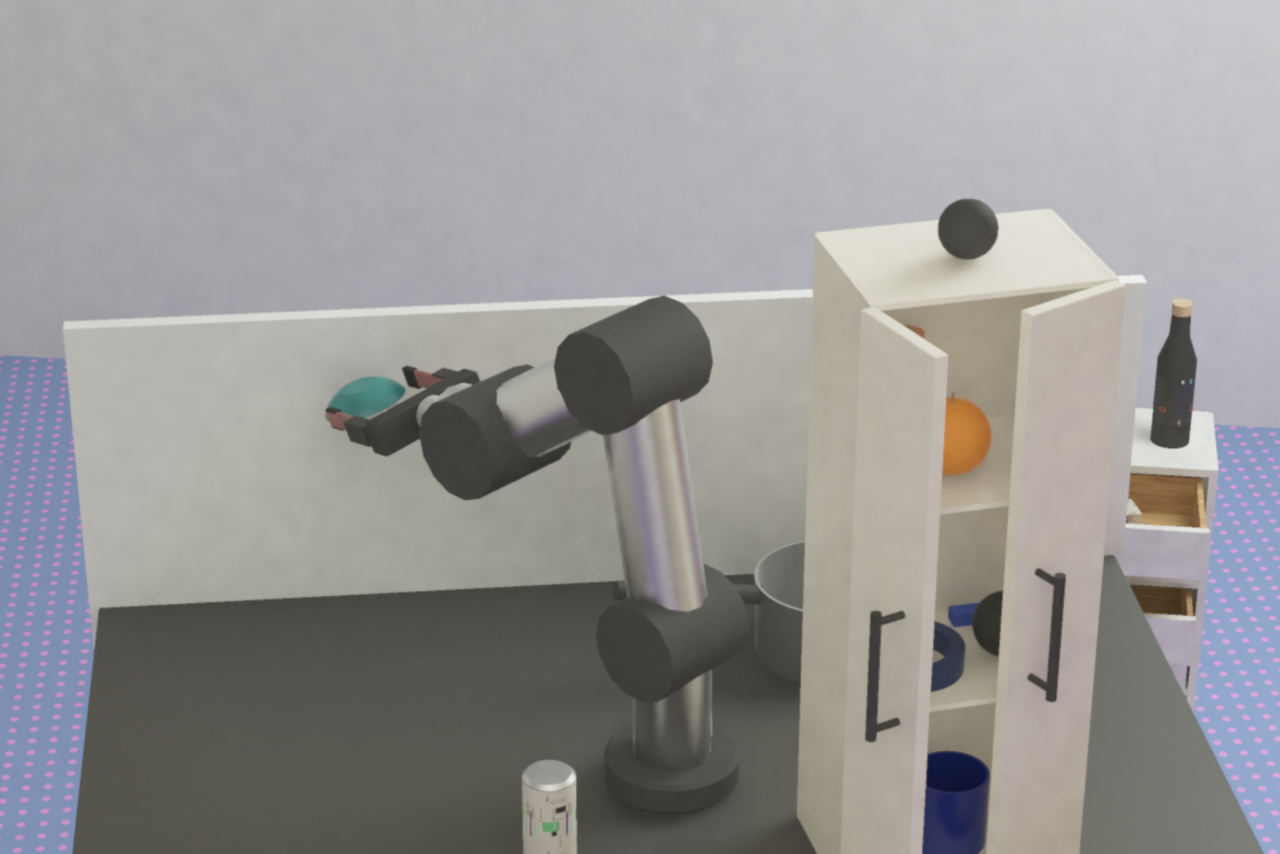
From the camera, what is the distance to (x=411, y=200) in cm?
571.1

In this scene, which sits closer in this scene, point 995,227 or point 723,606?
point 995,227

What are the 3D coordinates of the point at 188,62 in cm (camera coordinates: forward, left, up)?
(563.9, 85.1, 68.7)

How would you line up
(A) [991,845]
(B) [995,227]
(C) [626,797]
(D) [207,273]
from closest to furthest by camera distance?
(B) [995,227] → (A) [991,845] → (C) [626,797] → (D) [207,273]

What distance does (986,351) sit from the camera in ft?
9.608

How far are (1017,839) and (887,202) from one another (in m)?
2.779

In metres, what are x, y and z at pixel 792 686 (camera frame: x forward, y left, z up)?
(3.349, -0.171, -0.291)

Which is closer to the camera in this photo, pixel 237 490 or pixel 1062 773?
pixel 1062 773

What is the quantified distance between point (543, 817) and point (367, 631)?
1.876 feet

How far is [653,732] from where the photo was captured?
122.70 inches

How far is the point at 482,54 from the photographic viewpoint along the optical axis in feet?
18.234

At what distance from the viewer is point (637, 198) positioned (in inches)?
222.44

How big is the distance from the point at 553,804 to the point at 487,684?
0.428 metres

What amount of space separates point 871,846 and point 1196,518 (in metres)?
1.730

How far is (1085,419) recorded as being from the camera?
2.759 meters

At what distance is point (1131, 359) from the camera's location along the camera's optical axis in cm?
349.7

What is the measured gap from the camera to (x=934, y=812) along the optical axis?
302.0 cm
